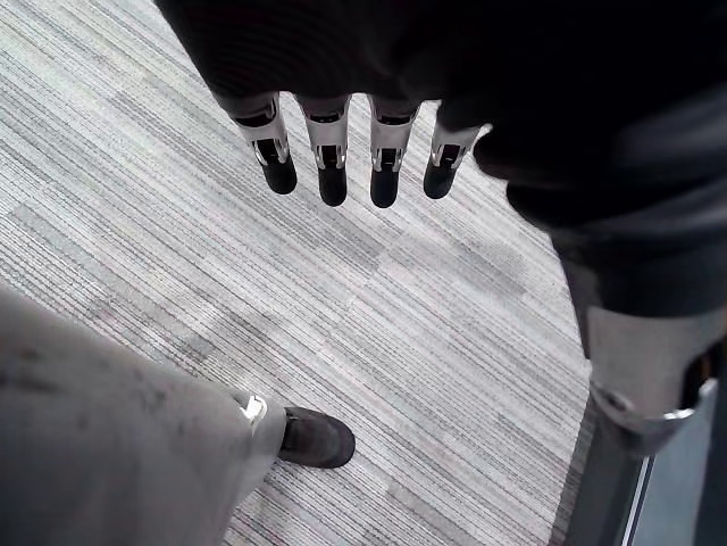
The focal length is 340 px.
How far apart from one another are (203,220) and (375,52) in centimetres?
55.6

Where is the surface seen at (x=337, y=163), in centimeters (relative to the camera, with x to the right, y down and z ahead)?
(-1.7, -5.6, 16.3)

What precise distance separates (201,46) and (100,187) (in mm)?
598

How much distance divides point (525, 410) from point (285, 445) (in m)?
0.39

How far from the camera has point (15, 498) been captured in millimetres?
106

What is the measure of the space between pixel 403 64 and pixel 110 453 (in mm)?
175

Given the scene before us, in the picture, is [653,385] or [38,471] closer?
[653,385]

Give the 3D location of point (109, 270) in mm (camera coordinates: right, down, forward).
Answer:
(-373, -18, 489)

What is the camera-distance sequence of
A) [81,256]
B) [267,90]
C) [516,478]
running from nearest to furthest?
[267,90] → [81,256] → [516,478]

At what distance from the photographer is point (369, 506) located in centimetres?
46.8

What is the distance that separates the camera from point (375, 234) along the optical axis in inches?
24.57

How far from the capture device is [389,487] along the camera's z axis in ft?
1.59

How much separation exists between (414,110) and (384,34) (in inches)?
2.75

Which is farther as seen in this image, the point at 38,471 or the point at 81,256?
the point at 81,256

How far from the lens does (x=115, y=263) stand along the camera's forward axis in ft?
1.62

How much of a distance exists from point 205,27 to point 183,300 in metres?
0.50

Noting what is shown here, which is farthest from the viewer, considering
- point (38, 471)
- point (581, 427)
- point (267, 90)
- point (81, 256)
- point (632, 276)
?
point (581, 427)

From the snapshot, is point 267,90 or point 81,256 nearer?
point 267,90

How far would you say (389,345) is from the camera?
55.7 centimetres

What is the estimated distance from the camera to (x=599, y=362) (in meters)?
0.08

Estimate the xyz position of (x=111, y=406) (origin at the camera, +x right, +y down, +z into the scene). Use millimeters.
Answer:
(-108, 51, 142)

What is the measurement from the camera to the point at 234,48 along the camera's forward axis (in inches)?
2.88

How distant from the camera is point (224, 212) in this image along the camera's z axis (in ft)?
1.85
